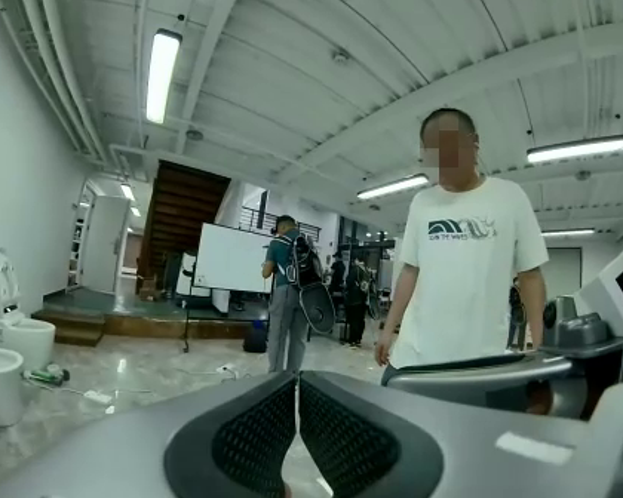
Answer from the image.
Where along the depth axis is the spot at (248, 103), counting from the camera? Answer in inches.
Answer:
82.5
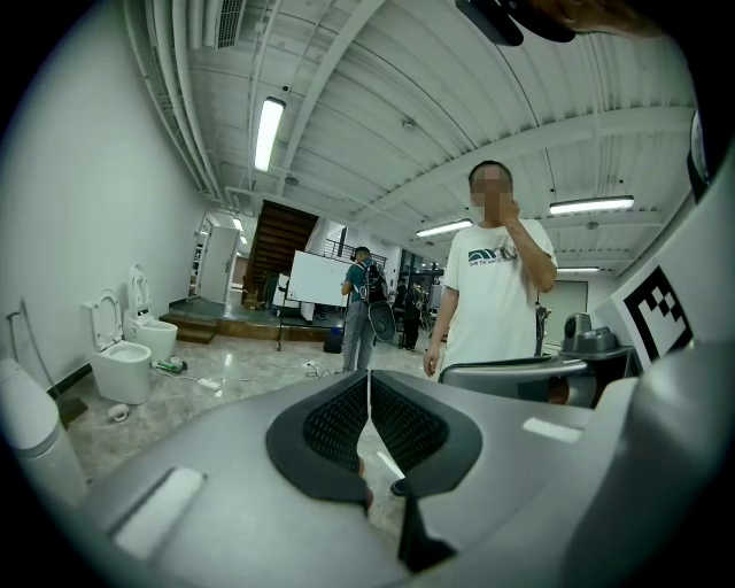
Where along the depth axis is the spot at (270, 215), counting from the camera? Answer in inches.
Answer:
133.4
